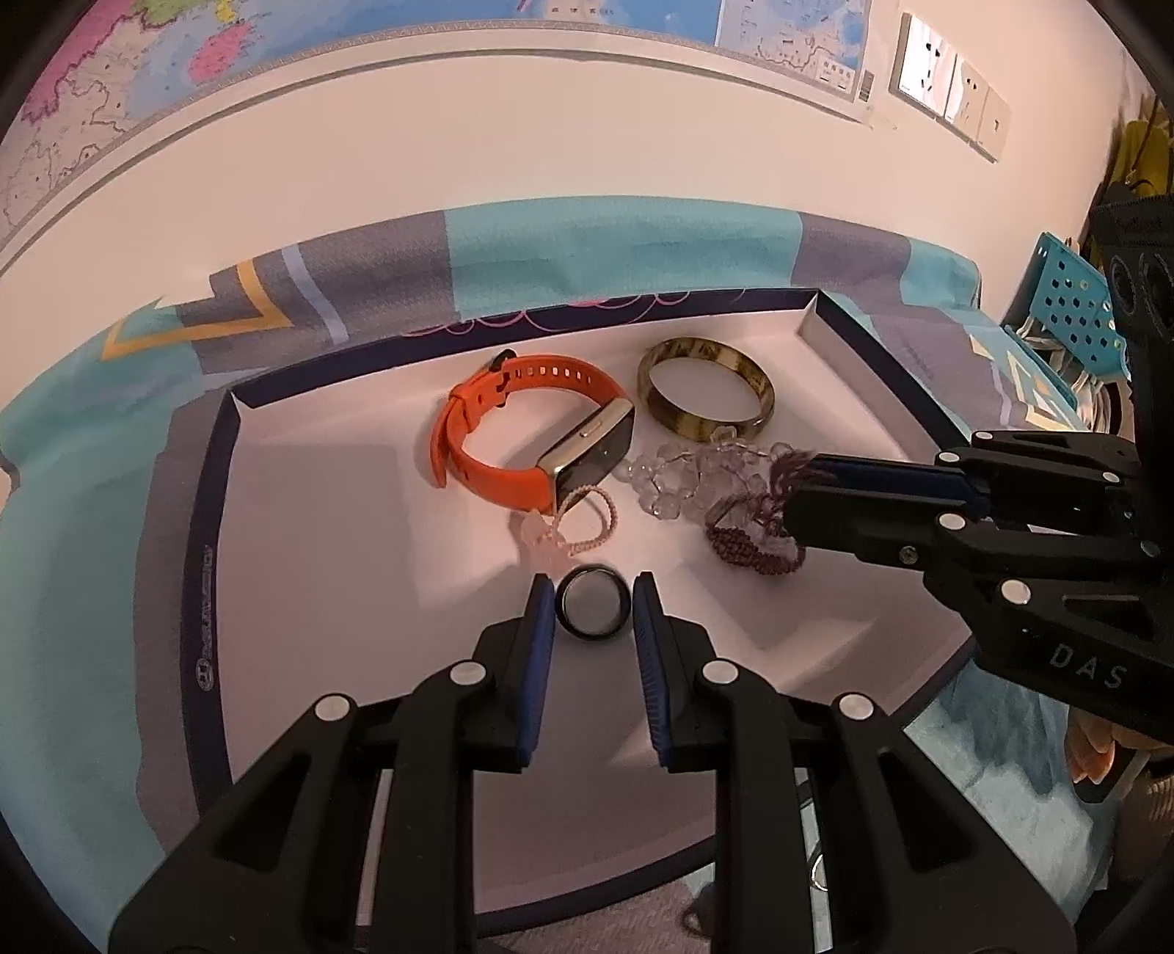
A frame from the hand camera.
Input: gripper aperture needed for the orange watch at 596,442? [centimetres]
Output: 6.4 centimetres
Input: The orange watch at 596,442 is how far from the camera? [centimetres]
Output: 13.9 centimetres
